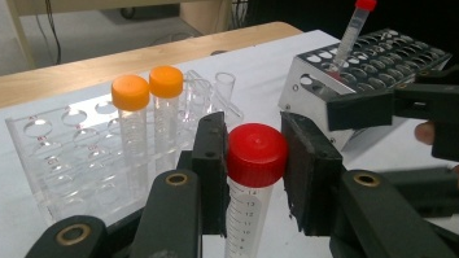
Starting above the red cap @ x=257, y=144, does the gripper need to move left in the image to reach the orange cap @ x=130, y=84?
Yes
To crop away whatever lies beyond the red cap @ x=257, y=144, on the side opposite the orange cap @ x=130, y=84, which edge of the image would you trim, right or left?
Right
